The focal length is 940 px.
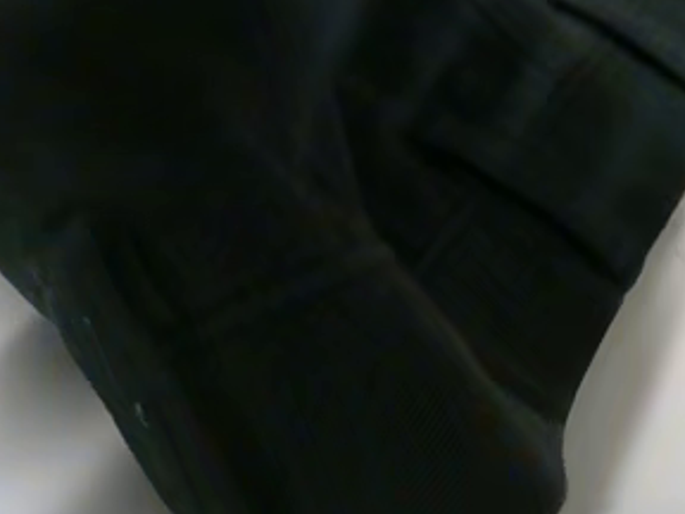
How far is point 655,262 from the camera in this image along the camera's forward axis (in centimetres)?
20.9

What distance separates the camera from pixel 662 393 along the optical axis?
0.19 m

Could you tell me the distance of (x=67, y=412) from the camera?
177 millimetres

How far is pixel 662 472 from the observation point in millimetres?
181

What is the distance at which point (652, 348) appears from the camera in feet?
0.66

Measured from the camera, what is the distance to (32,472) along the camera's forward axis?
0.17 metres
